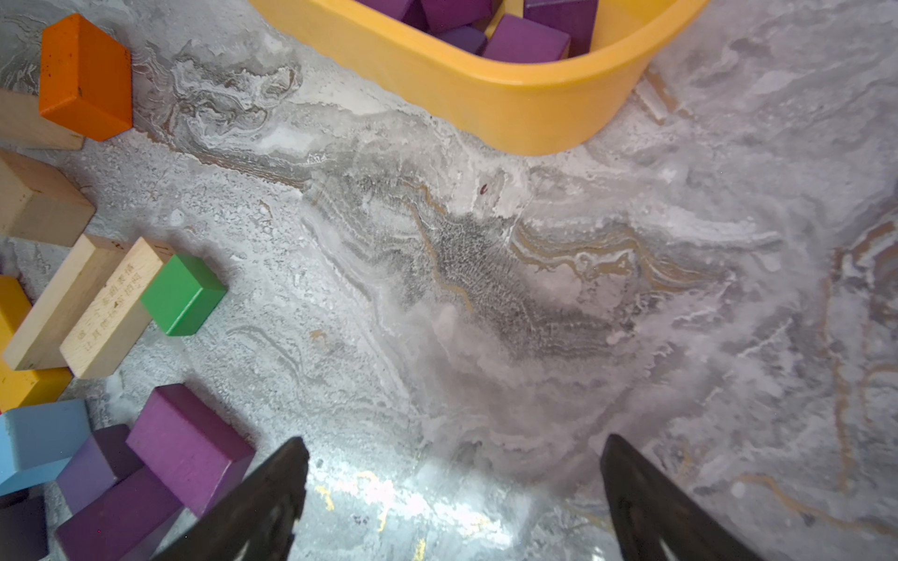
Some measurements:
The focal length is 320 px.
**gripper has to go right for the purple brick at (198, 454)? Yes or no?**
no

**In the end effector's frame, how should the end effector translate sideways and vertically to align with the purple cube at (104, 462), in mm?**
left by 173mm / down by 61mm

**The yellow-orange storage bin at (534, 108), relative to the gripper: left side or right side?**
right

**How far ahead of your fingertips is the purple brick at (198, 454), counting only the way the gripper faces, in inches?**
1.3in

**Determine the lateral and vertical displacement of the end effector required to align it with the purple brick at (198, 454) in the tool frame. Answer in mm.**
left by 119mm / down by 49mm

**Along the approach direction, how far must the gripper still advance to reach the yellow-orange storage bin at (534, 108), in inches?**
1.9in

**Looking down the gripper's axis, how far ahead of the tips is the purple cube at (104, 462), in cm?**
3.8cm

